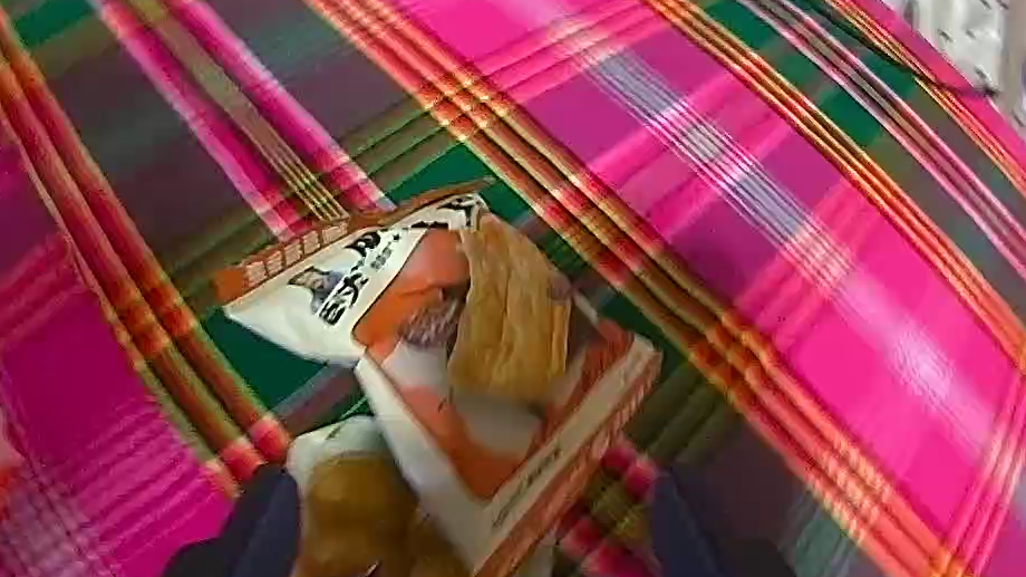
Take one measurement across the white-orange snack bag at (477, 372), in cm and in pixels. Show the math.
Real span ~ 9.3 cm
Endpoints: (338, 222), (583, 485)
Apparent span = sqrt((583 - 338)**2 + (485 - 222)**2) = 359 px
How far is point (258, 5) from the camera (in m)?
0.266
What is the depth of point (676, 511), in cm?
9.8
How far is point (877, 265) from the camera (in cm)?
26.1
